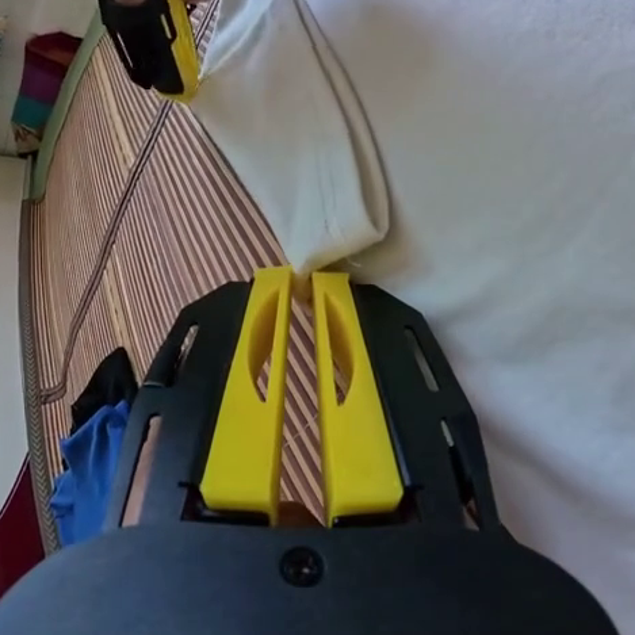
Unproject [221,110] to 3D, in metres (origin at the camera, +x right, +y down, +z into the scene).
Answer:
(-0.100, -0.218, 0.356)

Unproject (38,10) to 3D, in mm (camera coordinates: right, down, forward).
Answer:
(-1276, -1387, 1074)

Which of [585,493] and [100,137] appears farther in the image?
[100,137]

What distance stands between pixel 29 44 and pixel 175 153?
1.687 meters

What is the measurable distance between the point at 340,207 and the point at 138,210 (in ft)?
1.547

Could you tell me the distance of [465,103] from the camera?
197 mm

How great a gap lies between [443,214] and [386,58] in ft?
0.416

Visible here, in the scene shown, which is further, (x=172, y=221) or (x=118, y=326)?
(x=118, y=326)

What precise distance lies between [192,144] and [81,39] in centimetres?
167.5

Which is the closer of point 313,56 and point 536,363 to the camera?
point 536,363

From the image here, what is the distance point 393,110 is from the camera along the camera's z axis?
22.9cm

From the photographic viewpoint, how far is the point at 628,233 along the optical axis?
5.77 inches

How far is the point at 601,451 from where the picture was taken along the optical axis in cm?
15.5

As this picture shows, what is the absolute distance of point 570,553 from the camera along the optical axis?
6.35 inches

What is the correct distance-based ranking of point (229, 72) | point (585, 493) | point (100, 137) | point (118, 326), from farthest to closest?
point (100, 137) > point (118, 326) > point (229, 72) > point (585, 493)

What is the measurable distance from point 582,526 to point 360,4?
38.5cm

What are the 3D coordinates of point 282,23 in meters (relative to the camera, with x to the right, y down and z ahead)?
(-0.029, -0.277, 0.293)

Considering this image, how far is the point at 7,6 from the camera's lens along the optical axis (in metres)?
0.972

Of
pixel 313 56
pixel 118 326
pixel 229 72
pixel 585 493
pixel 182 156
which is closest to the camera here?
pixel 585 493

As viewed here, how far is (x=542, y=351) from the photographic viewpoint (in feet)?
0.583

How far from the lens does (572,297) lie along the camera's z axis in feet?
0.548

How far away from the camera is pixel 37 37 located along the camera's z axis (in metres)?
1.166

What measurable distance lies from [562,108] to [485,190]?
0.064 m
